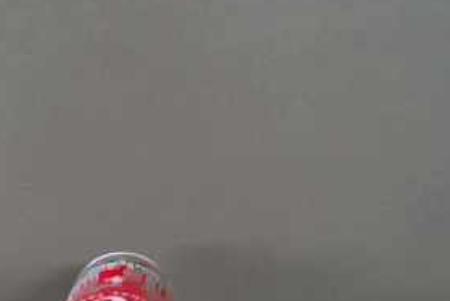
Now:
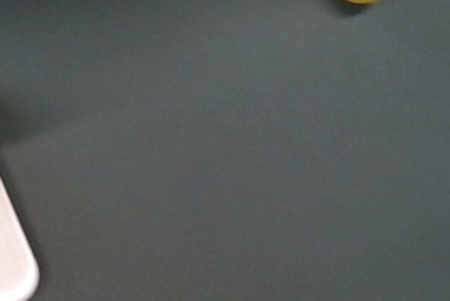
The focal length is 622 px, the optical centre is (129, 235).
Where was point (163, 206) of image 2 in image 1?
[3, 111]
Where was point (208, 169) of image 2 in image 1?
[90, 60]
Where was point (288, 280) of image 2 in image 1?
[196, 275]
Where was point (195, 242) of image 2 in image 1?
[50, 182]
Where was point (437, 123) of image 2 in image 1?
out of view
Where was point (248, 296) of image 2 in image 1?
hidden
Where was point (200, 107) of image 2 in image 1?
out of view
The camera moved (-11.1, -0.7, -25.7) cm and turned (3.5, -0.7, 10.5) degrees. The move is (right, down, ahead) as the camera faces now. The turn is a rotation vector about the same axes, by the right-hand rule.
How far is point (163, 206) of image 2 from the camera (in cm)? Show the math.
Match in image 1: (3, 111)
Lens distortion: small
Corrected for the turn = (3, 111) rotated by (-3.5, 0.7, -10.5) degrees = (-5, 174)
Parallax in x = -5 − 163 = -168 px
Pixels from centre = -5 − 129 = -134 px
Depth = (focal length × move right − pixels from centre × move ahead) ÷ parallax = (622 × (-11.1) − (-134) × (-25.7)) ÷ (-168) = (-6904.2 − 3443.8) ÷ (-168) = -10348 ÷ (-168) = 61.6 cm
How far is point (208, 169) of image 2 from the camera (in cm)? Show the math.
Match in image 1: (90, 60)
Lens distortion: small
Corrected for the turn = (90, 60) rotated by (-3.5, 0.7, -10.5) degrees = (71, 109)
Parallax in x = 71 − 208 = -137 px
Pixels from centre = 71 − 129 = -58 px
Depth = (focal length × move right − pixels from centre × move ahead) ÷ parallax = (622 × (-11.1) − (-58) × (-25.7)) ÷ (-137) = (-6904.2 − 1490.6) ÷ (-137) = -8394.8 ÷ (-137) = 61.3 cm
